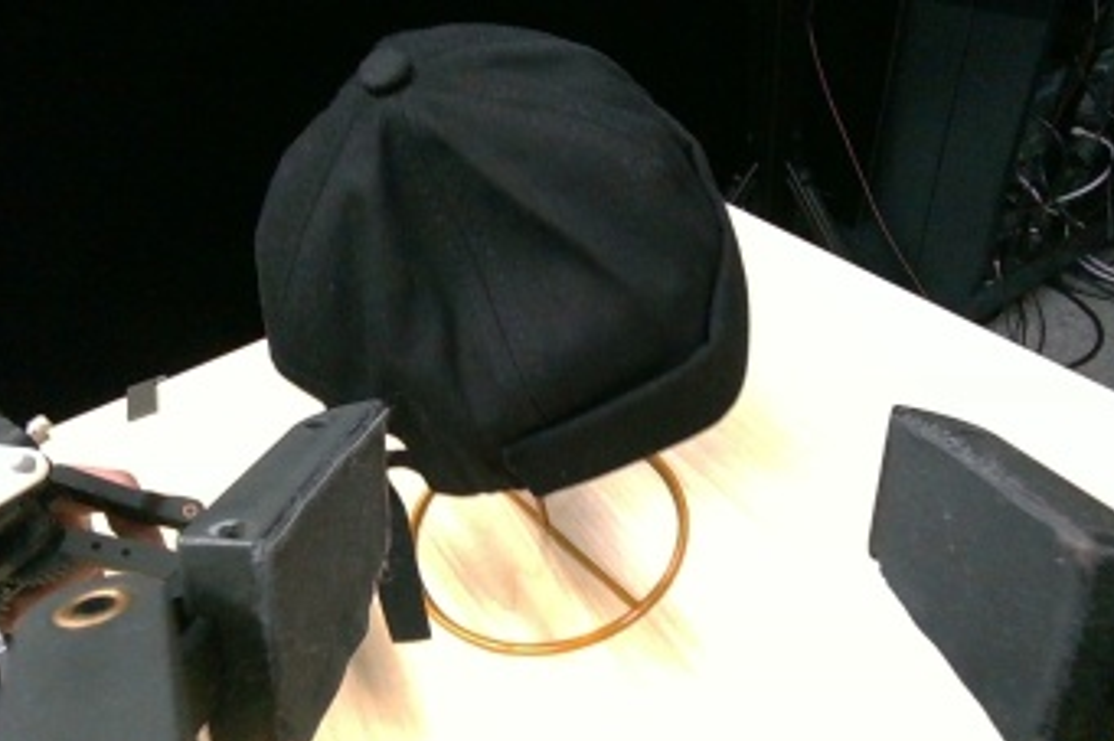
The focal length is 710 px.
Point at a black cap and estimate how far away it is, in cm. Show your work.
Pixel: (501, 275)
Edge pixels: (316, 119), (714, 420)
Size in the image = √((714 - 316)² + (420 - 119)²) = 499 px
Physical size ≈ 16.3 cm
Depth = focal length × physical size / size in the image = 710 × 16.3 / 499 = 23.2 cm
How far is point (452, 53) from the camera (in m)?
0.226
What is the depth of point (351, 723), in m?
0.331
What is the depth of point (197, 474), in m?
0.475
